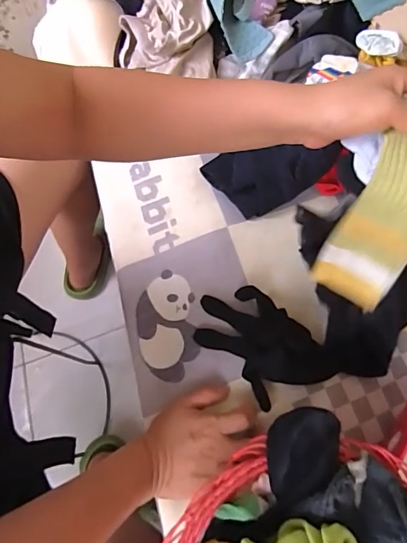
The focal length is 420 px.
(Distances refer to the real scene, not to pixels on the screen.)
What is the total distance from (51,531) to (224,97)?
36.2 centimetres

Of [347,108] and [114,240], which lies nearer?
[347,108]

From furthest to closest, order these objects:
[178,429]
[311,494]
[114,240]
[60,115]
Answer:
[114,240], [178,429], [311,494], [60,115]

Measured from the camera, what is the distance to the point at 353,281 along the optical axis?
360 mm

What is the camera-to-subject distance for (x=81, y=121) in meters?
0.34

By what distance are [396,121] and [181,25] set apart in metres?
0.42

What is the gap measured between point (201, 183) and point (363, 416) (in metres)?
0.38

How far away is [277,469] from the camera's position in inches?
16.76

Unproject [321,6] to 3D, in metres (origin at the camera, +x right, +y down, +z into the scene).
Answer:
(0.189, -0.427, 0.566)

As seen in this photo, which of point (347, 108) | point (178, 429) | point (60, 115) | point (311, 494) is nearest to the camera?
point (347, 108)

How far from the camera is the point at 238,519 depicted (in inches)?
16.54

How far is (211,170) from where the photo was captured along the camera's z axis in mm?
609

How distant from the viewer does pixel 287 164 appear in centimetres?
57.5

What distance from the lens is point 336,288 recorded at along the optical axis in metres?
0.36

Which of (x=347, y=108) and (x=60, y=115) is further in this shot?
(x=60, y=115)

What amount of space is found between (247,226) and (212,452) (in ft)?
0.91

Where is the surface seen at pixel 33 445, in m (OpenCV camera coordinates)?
(-0.180, 0.173, 0.554)

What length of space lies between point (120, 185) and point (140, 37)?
22.7 centimetres

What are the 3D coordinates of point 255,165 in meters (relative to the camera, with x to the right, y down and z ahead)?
(0.079, -0.165, 0.587)

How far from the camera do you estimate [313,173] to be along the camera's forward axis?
0.58 metres

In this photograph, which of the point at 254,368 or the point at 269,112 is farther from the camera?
the point at 254,368

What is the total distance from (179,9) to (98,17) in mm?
177

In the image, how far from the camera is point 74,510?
416mm
